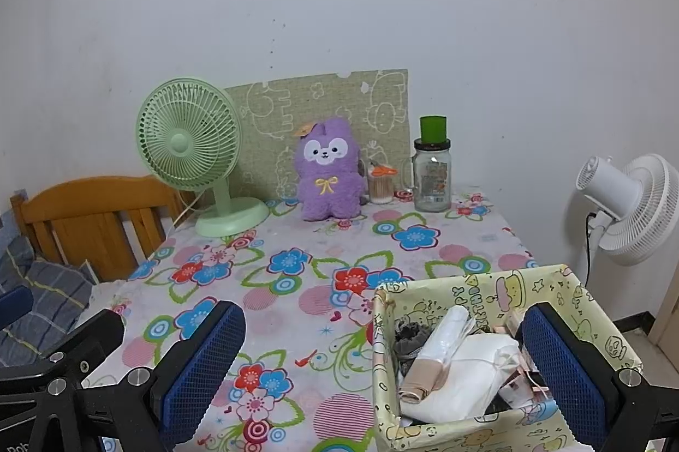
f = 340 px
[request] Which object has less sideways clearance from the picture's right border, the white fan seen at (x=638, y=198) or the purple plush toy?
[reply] the white fan
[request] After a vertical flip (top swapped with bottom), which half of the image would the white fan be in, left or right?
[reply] right
